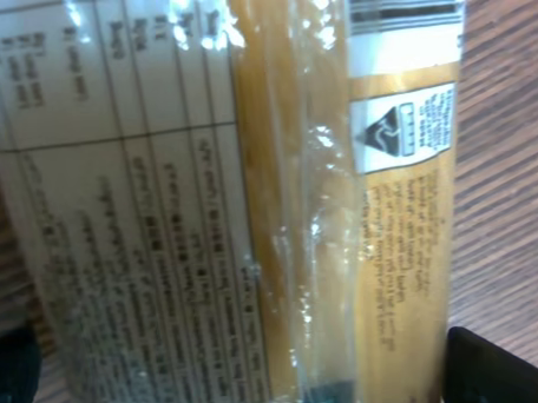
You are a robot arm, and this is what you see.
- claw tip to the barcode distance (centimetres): 7.7
